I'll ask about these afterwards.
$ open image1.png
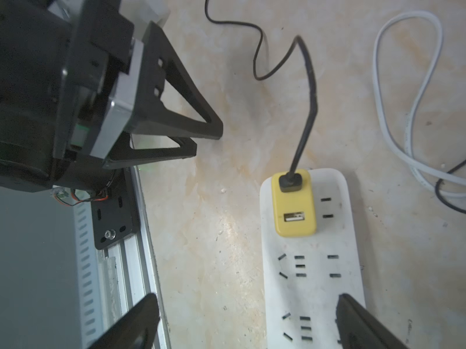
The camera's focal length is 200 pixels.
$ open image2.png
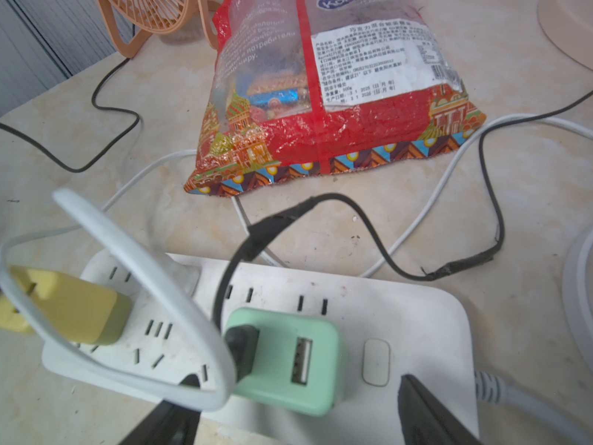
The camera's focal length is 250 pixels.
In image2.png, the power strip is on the right.
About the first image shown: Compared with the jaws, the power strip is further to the right in the image.
